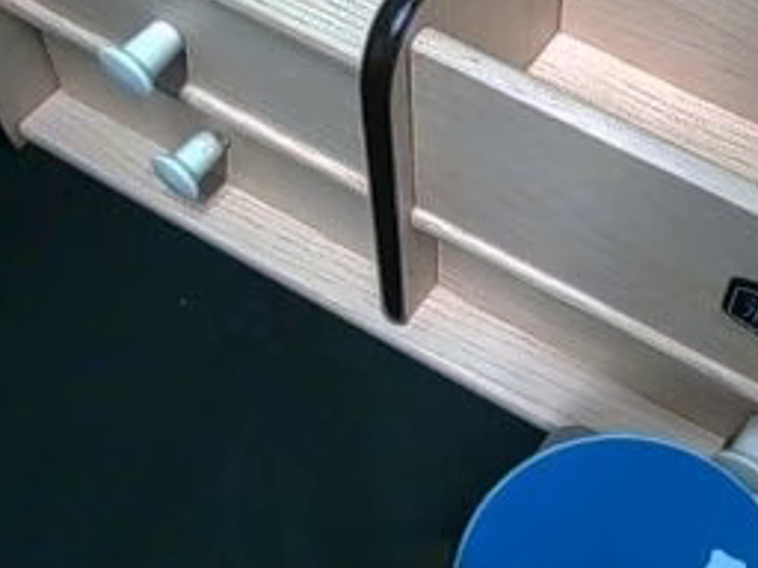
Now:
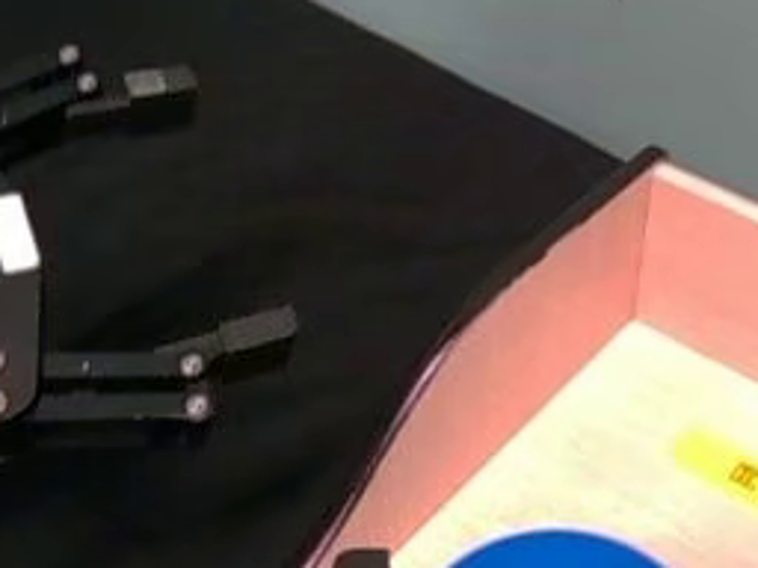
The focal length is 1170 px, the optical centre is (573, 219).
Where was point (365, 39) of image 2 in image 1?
out of view
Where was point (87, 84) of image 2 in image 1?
out of view
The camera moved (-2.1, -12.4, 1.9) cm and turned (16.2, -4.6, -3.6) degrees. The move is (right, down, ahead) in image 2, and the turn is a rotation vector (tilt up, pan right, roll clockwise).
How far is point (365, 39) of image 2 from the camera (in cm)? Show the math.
Same point in image 1: out of view, so can't triangulate
Depth by eye ≈ 61.0 cm
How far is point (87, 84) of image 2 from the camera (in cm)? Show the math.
Same point in image 1: out of view, so can't triangulate
Depth by eye ≈ 29.9 cm
